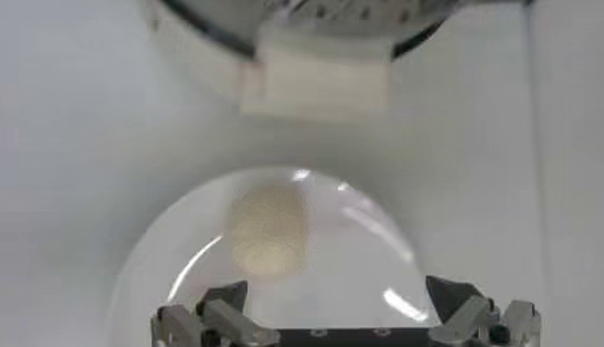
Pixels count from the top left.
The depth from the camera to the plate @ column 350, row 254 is 45.5 cm.
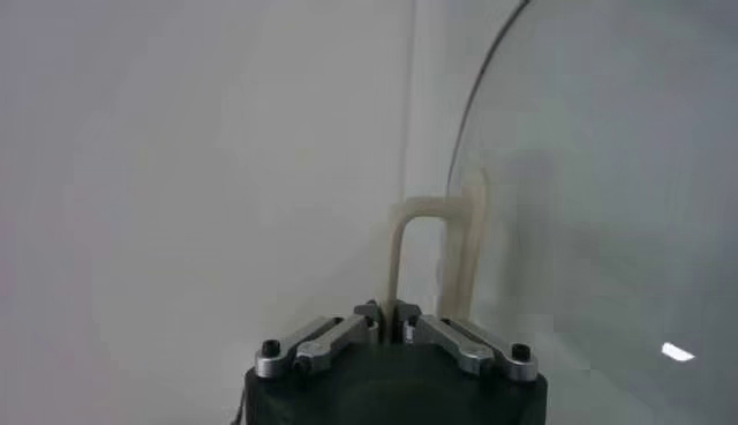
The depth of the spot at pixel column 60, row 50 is 44.9 cm.
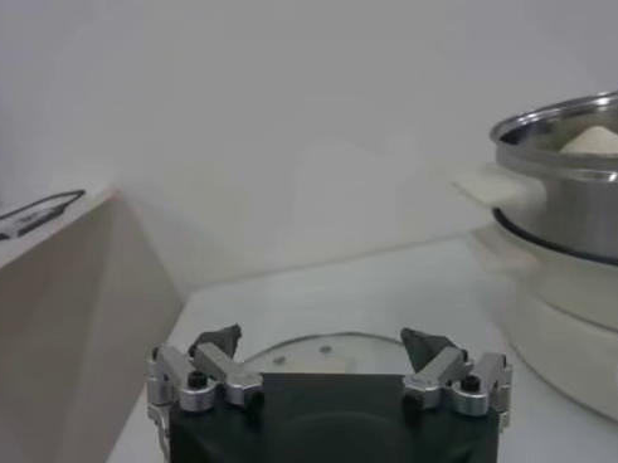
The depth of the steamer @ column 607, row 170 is 25.6 cm.
